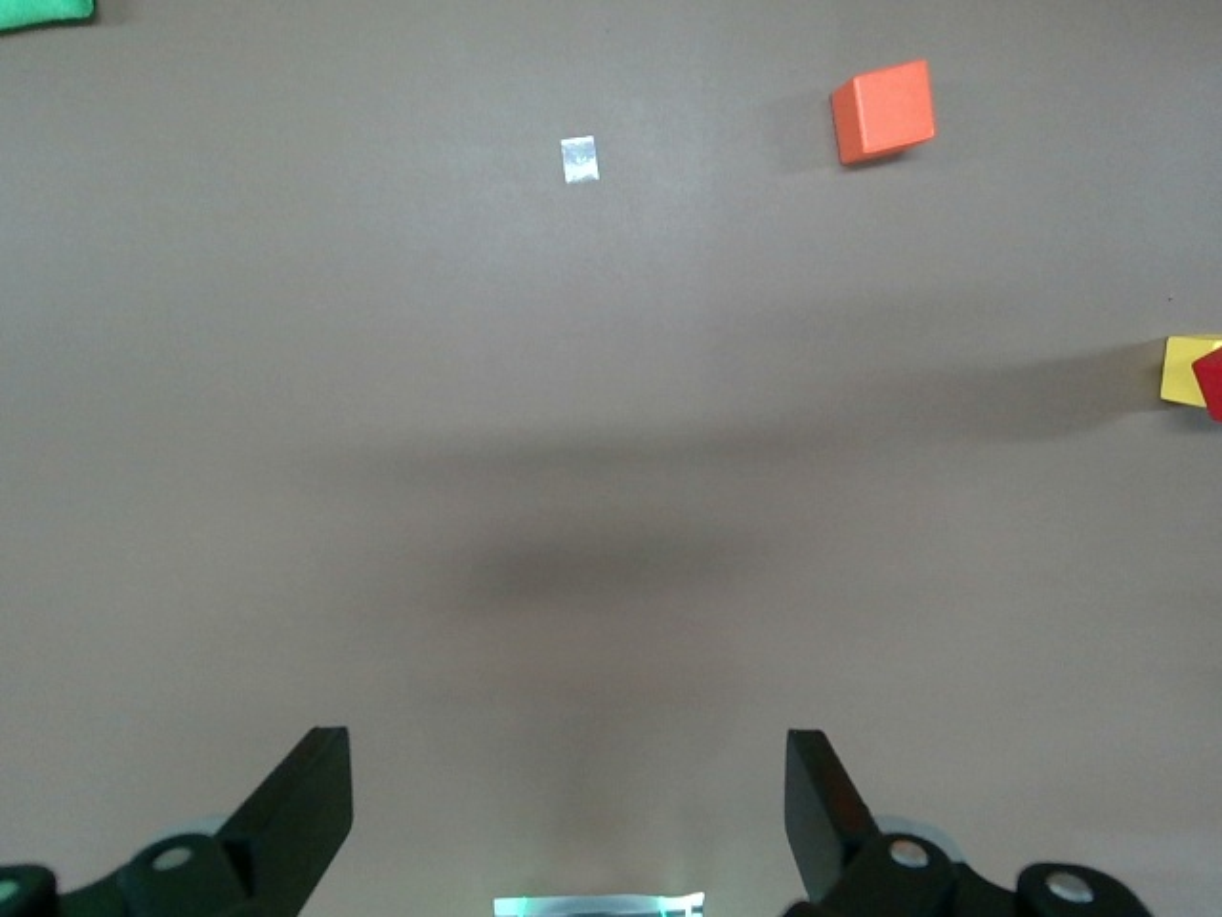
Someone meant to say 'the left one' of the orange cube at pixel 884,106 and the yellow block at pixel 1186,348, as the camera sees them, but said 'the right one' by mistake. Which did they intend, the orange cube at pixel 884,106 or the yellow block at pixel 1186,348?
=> the orange cube
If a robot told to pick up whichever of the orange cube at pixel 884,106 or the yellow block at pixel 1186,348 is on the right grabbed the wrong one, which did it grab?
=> the orange cube
